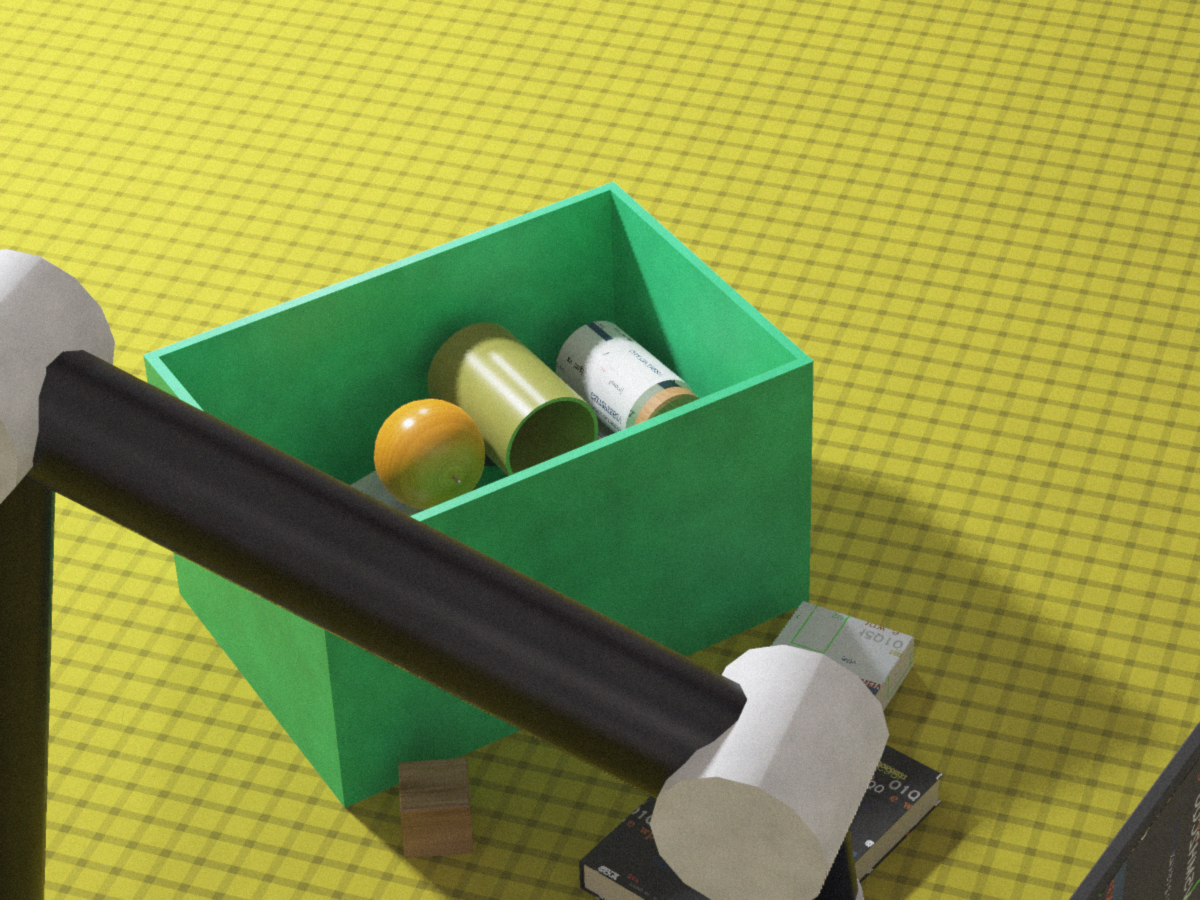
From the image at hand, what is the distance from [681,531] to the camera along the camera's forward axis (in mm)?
2146

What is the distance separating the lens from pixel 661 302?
7.487 ft

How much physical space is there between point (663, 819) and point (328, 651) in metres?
0.660

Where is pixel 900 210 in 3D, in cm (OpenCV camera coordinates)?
(25.4, -20.2, 264.2)

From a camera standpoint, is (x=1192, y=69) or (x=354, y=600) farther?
(x=1192, y=69)

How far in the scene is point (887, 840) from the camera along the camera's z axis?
2.059 meters

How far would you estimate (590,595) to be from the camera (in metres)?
2.131

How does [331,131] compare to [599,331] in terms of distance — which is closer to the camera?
[599,331]

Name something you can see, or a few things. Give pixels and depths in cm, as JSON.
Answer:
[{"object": "cube", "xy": [435, 808], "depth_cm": 204.9}]

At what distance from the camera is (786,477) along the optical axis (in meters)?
2.174

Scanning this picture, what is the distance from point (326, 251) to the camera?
2620 mm

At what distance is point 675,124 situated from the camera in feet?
9.036

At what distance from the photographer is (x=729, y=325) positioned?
2198mm

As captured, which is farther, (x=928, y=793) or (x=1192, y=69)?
(x=1192, y=69)

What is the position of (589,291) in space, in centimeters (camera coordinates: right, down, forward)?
(-0.8, -11.8, 233.5)

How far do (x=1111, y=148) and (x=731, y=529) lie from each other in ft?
2.337

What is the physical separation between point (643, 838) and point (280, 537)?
70.6cm

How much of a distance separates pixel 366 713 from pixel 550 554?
162mm
